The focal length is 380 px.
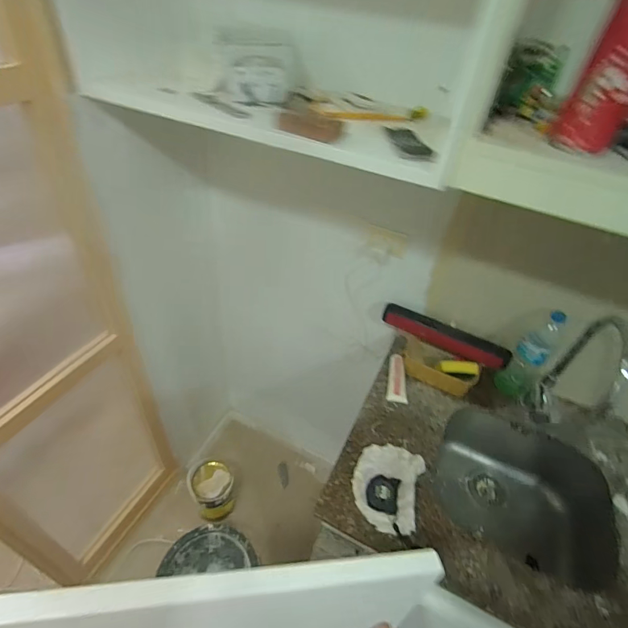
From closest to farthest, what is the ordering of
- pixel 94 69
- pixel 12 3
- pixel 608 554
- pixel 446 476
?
pixel 12 3
pixel 94 69
pixel 608 554
pixel 446 476

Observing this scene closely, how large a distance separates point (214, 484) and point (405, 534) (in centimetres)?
98.5

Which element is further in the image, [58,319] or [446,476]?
[58,319]

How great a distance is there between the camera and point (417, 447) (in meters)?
0.91

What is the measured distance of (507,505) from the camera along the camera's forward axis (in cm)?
106.3

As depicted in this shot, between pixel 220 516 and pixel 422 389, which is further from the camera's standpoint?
pixel 220 516

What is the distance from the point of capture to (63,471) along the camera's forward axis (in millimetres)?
1309

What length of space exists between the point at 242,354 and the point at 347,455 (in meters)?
1.02

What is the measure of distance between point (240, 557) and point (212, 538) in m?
0.11

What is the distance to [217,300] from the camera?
1655 millimetres

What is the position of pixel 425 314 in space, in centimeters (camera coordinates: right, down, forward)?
(31.7, 0.1, 108.0)

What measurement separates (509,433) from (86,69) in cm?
152.9

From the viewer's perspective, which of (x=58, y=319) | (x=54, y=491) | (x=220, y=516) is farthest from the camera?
(x=58, y=319)

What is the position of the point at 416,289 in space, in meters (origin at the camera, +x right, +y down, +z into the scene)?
(0.288, -0.070, 1.067)

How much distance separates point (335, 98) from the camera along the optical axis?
75.3cm

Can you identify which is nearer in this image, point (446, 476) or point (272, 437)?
point (446, 476)

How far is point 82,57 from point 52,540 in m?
1.41

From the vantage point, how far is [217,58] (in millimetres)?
730

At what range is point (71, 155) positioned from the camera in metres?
0.80

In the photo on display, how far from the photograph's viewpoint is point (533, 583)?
0.72 meters

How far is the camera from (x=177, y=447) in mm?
1753

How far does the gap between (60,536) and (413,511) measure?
1261 millimetres

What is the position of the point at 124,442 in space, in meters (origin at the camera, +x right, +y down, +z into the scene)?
(-0.771, 0.525, 1.544)
